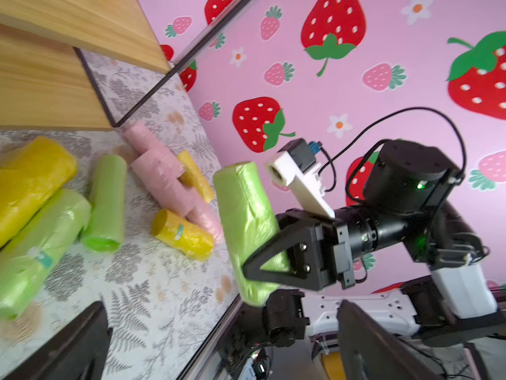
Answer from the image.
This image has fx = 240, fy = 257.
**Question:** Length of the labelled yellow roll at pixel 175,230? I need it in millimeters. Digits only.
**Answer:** 129

